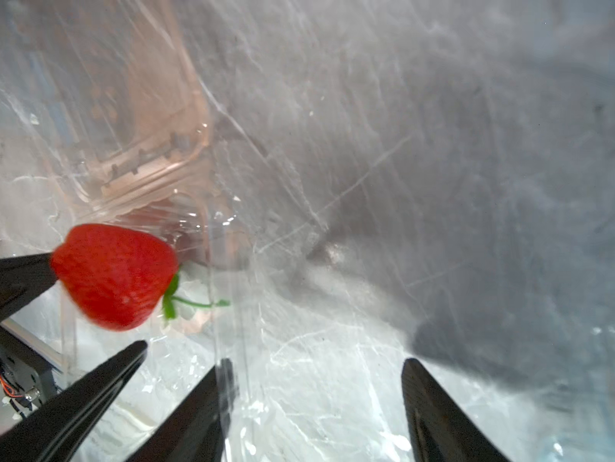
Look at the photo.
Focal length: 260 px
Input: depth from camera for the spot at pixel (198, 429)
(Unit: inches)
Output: 2.9 inches
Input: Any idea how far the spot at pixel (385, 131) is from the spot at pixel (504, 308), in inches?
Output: 2.7 inches
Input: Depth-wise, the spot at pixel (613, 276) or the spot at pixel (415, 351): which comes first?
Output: the spot at pixel (613, 276)
